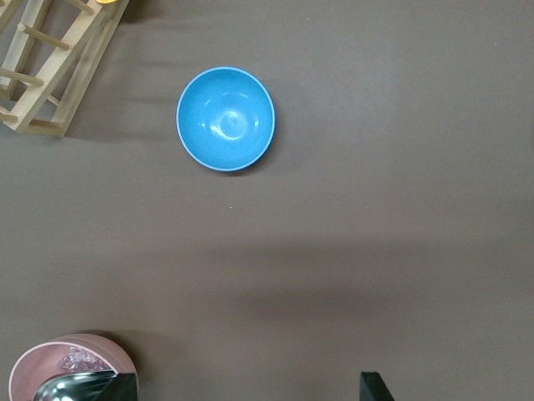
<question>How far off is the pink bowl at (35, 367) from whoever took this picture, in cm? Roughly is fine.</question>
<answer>The pink bowl at (35, 367) is at a depth of 61 centimetres.</answer>
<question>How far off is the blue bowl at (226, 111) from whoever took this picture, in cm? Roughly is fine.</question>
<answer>The blue bowl at (226, 111) is at a depth of 53 centimetres.</answer>
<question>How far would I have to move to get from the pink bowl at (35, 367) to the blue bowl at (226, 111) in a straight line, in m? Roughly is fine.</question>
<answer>Going straight from the pink bowl at (35, 367) to the blue bowl at (226, 111) covers 0.51 metres.</answer>
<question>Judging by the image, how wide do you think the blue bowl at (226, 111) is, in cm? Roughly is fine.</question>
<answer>Width-wise, the blue bowl at (226, 111) comes in at 13 centimetres.</answer>
